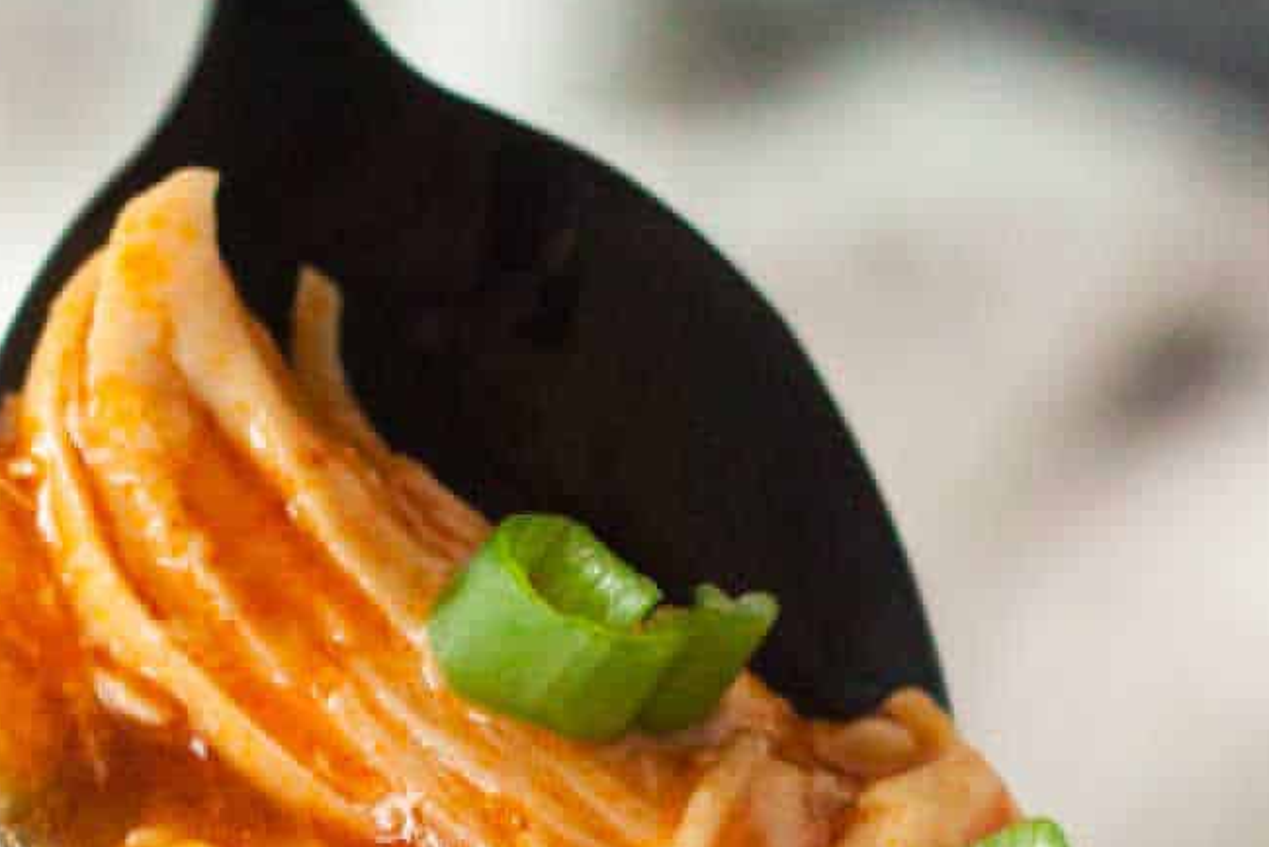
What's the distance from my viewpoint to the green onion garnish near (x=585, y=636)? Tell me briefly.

It's 8.3 inches away.

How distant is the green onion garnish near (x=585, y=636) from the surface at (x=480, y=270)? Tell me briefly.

Close to 1.1 inches.

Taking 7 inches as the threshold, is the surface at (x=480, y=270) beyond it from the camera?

Yep

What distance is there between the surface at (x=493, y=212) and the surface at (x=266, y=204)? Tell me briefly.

It comes to 0.4 inches.

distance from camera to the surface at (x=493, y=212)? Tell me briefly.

Roughly 9.3 inches from the viewpoint.

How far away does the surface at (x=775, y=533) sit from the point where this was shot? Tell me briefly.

About 9.1 inches from the camera.

